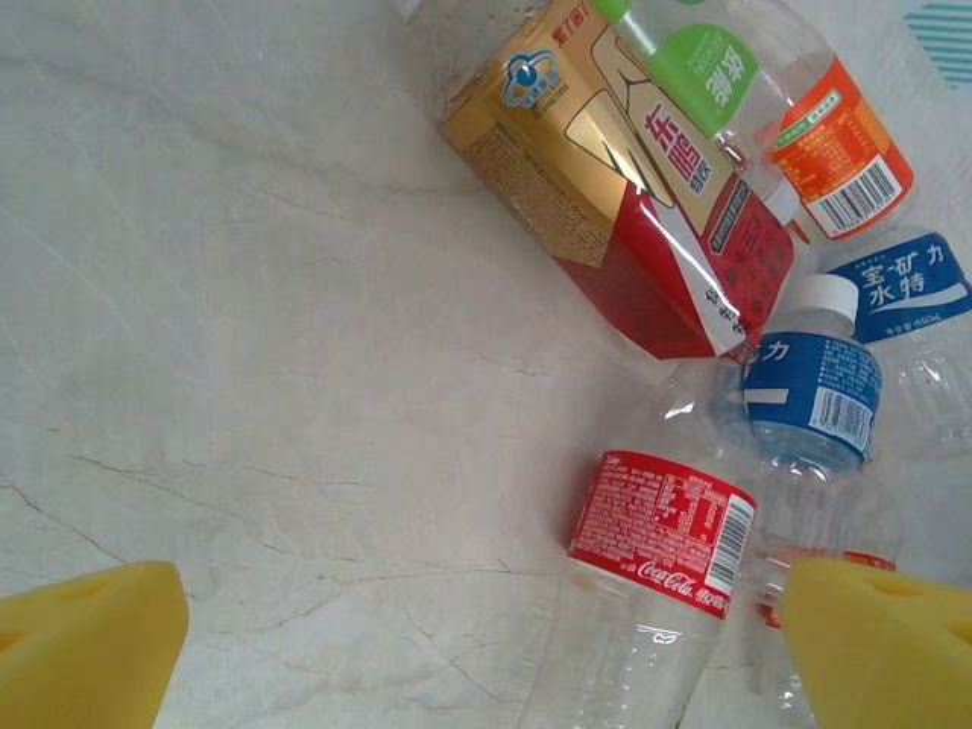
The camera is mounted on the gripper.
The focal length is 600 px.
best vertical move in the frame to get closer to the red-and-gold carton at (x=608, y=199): up
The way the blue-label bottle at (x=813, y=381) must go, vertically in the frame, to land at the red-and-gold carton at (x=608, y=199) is up.
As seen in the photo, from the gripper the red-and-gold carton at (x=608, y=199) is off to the right.
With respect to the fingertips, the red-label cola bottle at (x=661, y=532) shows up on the right side of the frame.
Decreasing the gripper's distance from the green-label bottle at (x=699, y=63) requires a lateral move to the right.
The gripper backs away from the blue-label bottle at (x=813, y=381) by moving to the left.
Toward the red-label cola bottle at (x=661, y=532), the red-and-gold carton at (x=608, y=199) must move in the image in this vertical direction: down.
